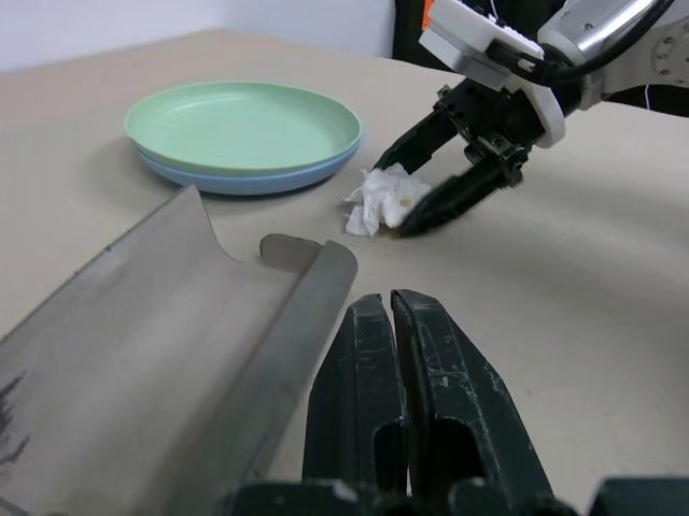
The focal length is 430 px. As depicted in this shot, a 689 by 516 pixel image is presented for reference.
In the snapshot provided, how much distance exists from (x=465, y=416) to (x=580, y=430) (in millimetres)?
148

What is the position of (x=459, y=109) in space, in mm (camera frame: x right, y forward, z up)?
(72, 263, 95)

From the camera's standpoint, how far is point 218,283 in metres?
0.23

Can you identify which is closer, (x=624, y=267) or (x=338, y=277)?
(x=338, y=277)

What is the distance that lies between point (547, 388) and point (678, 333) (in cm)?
8.9

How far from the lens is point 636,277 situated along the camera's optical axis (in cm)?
24.9

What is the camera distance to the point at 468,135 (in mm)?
268

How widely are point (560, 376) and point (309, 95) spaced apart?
12.85 inches

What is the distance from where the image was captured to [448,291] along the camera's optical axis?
0.764ft

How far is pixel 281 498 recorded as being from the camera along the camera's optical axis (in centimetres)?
4.9

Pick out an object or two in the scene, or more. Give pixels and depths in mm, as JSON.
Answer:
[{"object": "light blue plate", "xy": [249, 181], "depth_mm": 286}]

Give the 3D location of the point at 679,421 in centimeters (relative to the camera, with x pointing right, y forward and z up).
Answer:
(14.3, 17.8, -6.9)

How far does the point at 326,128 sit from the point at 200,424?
0.28 meters

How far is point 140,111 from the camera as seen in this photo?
0.35 m

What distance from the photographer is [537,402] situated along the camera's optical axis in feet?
0.60

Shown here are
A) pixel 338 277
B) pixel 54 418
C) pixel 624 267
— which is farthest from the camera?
pixel 624 267

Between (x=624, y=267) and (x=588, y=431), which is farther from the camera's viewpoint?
(x=624, y=267)

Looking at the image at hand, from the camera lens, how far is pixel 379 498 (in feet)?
0.17
